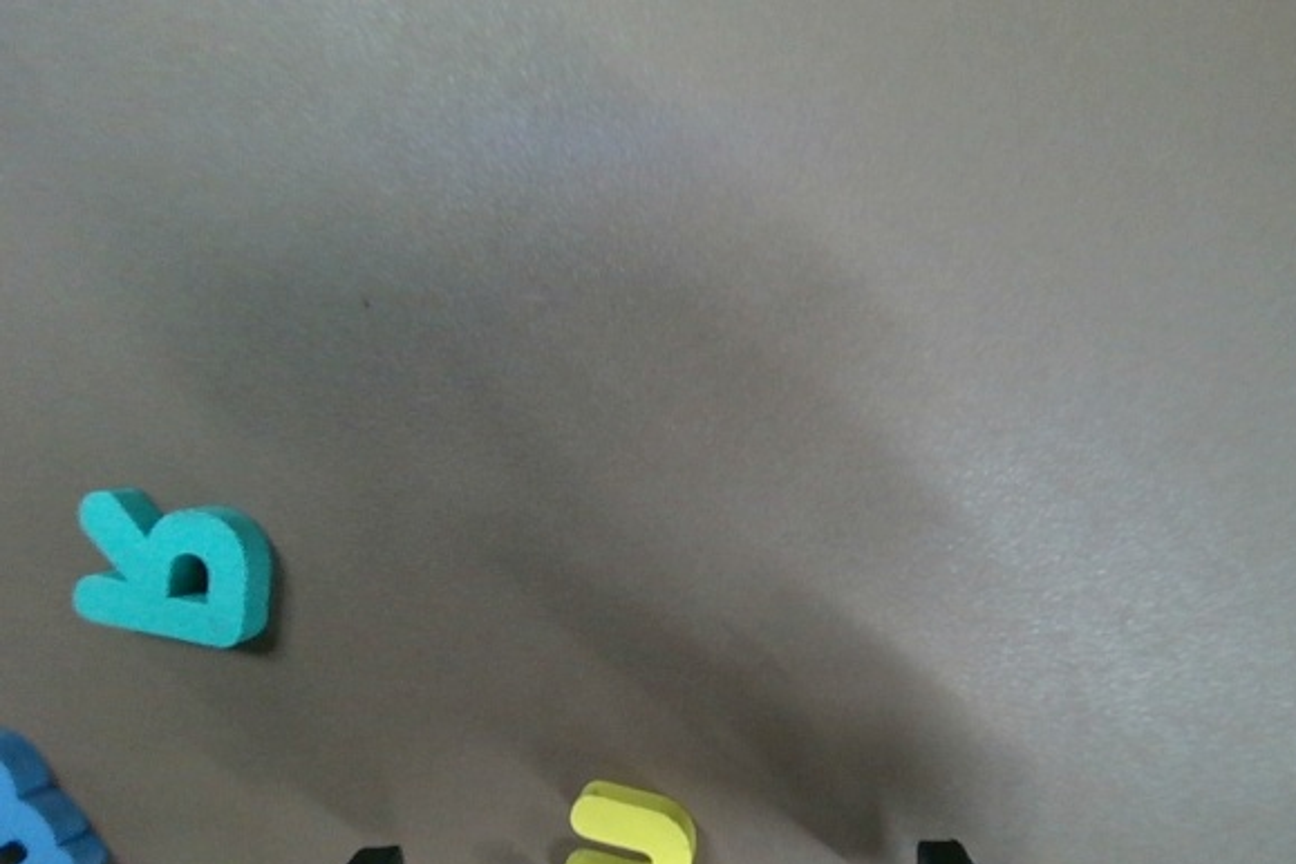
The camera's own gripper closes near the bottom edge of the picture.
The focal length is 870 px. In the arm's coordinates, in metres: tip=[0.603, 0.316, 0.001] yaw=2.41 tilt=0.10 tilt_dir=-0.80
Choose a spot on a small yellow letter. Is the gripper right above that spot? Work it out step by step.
Small yellow letter: pixel (625, 851)
Spot straight below the gripper: (664, 856)
Offset right in the image ≈ -0.009 m
Offset up in the image ≈ -0.001 m
Image right, in the arm's axes = (cos(yaw), sin(yaw)) = (cos(2.41), sin(2.41)) = (-0.744, 0.668)
Image up, in the arm's axes = (-sin(yaw), cos(yaw)) = (-0.668, -0.744)
Move = offset right · image right + offset up · image up = -0.009 · (-0.744, 0.668) + (-0.001) · (-0.668, -0.744) = (0.007, -0.005) m
Target = tip + move = (0.603, 0.316) + (0.007, -0.005) = (0.610, 0.311) m
Length of the move = √(0.007² + (-0.005)²) = 0.009 m
Lined up (within 0.02 m)? 0.009 < 0.02, so yes
